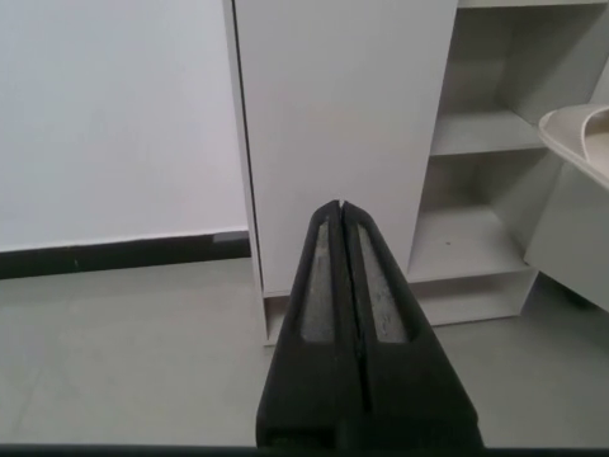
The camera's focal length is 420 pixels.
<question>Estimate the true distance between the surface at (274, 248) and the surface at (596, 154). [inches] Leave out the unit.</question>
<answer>14.2</answer>
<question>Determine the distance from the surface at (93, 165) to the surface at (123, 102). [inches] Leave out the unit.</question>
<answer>5.0</answer>
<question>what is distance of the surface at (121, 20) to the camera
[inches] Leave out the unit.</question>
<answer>22.8</answer>
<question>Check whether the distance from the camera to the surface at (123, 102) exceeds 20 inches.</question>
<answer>Yes</answer>
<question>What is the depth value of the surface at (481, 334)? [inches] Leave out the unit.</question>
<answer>27.9</answer>
